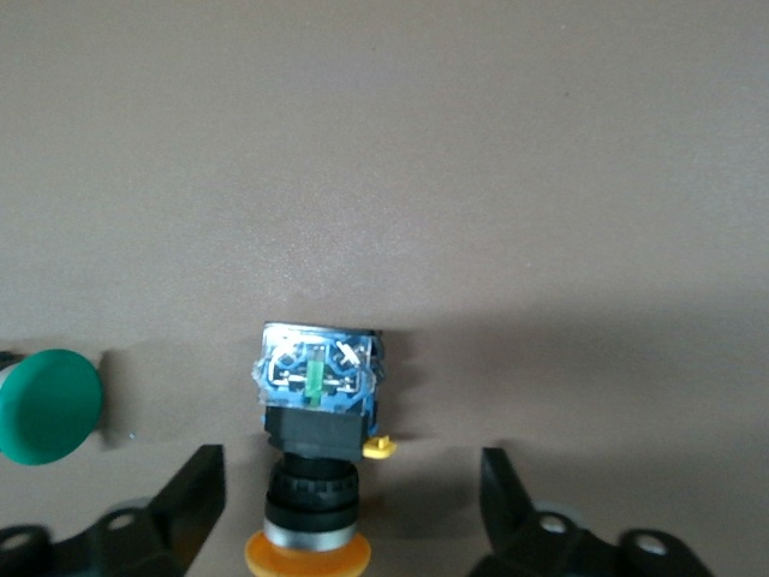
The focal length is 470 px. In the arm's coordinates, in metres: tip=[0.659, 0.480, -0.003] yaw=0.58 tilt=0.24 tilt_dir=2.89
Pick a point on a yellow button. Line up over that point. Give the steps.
Yellow button: at (314, 463)
Going straight down, the gripper lands at: (356, 459)
Gap right in the image ~ -0.006 m
Gap up in the image ~ 0.007 m
Image right, in the arm's axes = (cos(yaw), sin(yaw)) = (cos(0.58), sin(0.58)) = (0.836, 0.548)
Image up, in the arm's axes = (-sin(yaw), cos(yaw)) = (-0.548, 0.836)
Move = gap right * image right + gap up * image up = -0.006 * (0.836, 0.548) + 0.007 * (-0.548, 0.836) = (-0.009, 0.003) m
New position = tip + move = (0.659, 0.480) + (-0.009, 0.003) = (0.650, 0.483) m
Length of the move = sqrt((-0.009)**2 + 0.003**2) = 0.009 m
Lined up before moving (within 0.02 m)? 0.009 < 0.02, so yes
